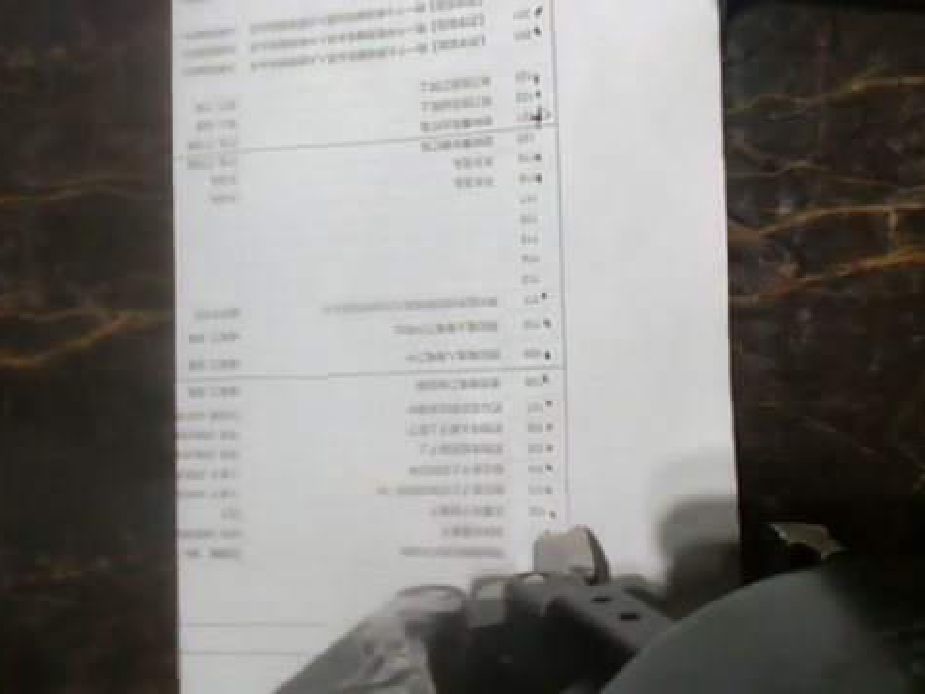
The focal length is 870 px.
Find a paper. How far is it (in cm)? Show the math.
Pixel: (449, 234)
Opposite edges: (178, 347), (727, 339)
Size in pixels = sqrt((727 - 178)**2 + (347 - 339)**2) = 549 px
True size ~ 15.0 cm
Distance = focal length * true size / size in pixels = 870 * 15.0 / 549 = 23.8 cm
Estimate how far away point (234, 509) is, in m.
0.24
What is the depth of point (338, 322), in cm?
23.6
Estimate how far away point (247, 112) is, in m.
0.24
